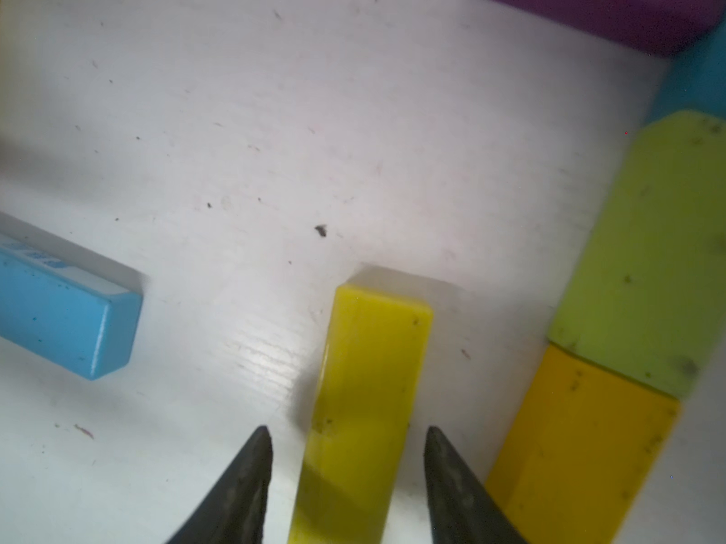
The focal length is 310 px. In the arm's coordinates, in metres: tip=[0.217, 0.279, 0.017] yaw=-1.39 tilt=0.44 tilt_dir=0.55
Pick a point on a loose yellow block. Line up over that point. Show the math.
Loose yellow block: at (370, 376)
Going straight down, the gripper lands at: (343, 443)
Offset right in the image: about 0.009 m
Offset up in the image: about 0.021 m
Image right, in the arm's axes = (cos(yaw), sin(yaw)) = (cos(-1.39), sin(-1.39)) = (0.180, -0.984)
Image up, in the arm's axes = (-sin(yaw), cos(yaw)) = (0.984, 0.180)
Move = offset right * image right + offset up * image up = 0.009 * (0.180, -0.984) + 0.021 * (0.984, 0.180) = (0.022, -0.005) m
Target = tip + move = (0.217, 0.279) + (0.022, -0.005) = (0.239, 0.274) m
Length of the move = sqrt(0.022^2 + (-0.005)^2) = 0.023 m
Lined up before the move (within 0.02 m)? 0.023 >= 0.02, so no
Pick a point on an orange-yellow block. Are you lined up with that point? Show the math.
Orange-yellow block: at (577, 448)
Going straight down, the gripper lands at: (343, 443)
Offset right in the image: about 0.065 m
Offset up in the image: about 0.006 m
Image right, in the arm's axes = (cos(yaw), sin(yaw)) = (cos(-1.39), sin(-1.39)) = (0.180, -0.984)
Image up, in the arm's axes = (-sin(yaw), cos(yaw)) = (0.984, 0.180)
Move = offset right * image right + offset up * image up = 0.065 * (0.180, -0.984) + 0.006 * (0.984, 0.180) = (0.018, -0.063) m
Target = tip + move = (0.217, 0.279) + (0.018, -0.063) = (0.235, 0.216) m
Length of the move = sqrt(0.018^2 + (-0.063)^2) = 0.066 m
Lined up (within 0.02 m)? 0.066 >= 0.02, so no
